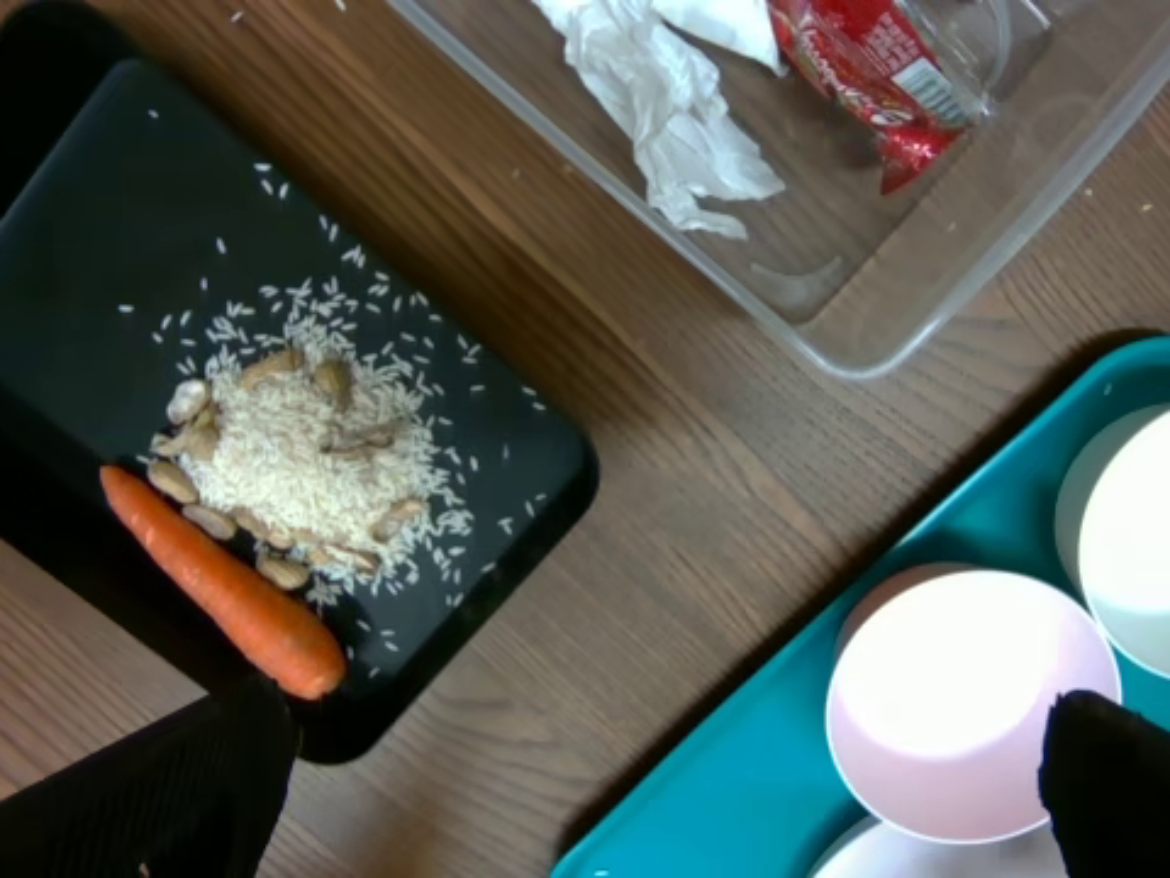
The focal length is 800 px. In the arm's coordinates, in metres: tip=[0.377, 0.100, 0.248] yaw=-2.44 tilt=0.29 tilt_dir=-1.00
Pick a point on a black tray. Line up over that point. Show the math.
Black tray: at (74, 191)
Going straight down, the gripper lands at: (648, 420)
Offset right in the picture ~ -0.232 m
Offset up in the picture ~ 0.094 m
Picture right, in the arm's axes = (cos(yaw), sin(yaw)) = (cos(-2.44), sin(-2.44)) = (-0.764, -0.645)
Picture up, in the arm's axes = (-sin(yaw), cos(yaw)) = (0.645, -0.764)
Move = offset right * picture right + offset up * picture up = -0.232 * (-0.764, -0.645) + 0.094 * (0.645, -0.764) = (0.238, 0.078) m
New position = tip + move = (0.377, 0.100) + (0.238, 0.078) = (0.615, 0.178) m
Distance to move = sqrt(0.238**2 + 0.078**2) = 0.250 m
Lined up before the move (within 0.02 m)? 0.250 >= 0.02, so no
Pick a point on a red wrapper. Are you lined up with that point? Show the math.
Red wrapper: at (854, 47)
Going straight down, the gripper lands at: (648, 420)
Offset right in the picture ~ 0.077 m
Offset up in the picture ~ 0.145 m
Picture right, in the arm's axes = (cos(yaw), sin(yaw)) = (cos(-2.44), sin(-2.44)) = (-0.764, -0.645)
Picture up, in the arm's axes = (-sin(yaw), cos(yaw)) = (0.645, -0.764)
Move = offset right * picture right + offset up * picture up = 0.077 * (-0.764, -0.645) + 0.145 * (0.645, -0.764) = (0.035, -0.160) m
New position = tip + move = (0.377, 0.100) + (0.035, -0.160) = (0.412, -0.060) m
Distance to move = sqrt(0.035**2 + (-0.160)**2) = 0.164 m
Lined up (within 0.02 m)? 0.164 >= 0.02, so no
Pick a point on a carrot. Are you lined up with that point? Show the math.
Carrot: at (269, 625)
Going straight down, the gripper lands at: (648, 420)
Offset right in the picture ~ -0.158 m
Offset up in the picture ~ -0.084 m
Picture right, in the arm's axes = (cos(yaw), sin(yaw)) = (cos(-2.44), sin(-2.44)) = (-0.764, -0.645)
Picture up, in the arm's axes = (-sin(yaw), cos(yaw)) = (0.645, -0.764)
Move = offset right * picture right + offset up * picture up = -0.158 * (-0.764, -0.645) + (-0.084) * (0.645, -0.764) = (0.067, 0.166) m
New position = tip + move = (0.377, 0.100) + (0.067, 0.166) = (0.444, 0.266) m
Distance to move = sqrt(0.067**2 + 0.166**2) = 0.179 m
Lined up (within 0.02 m)? 0.179 >= 0.02, so no
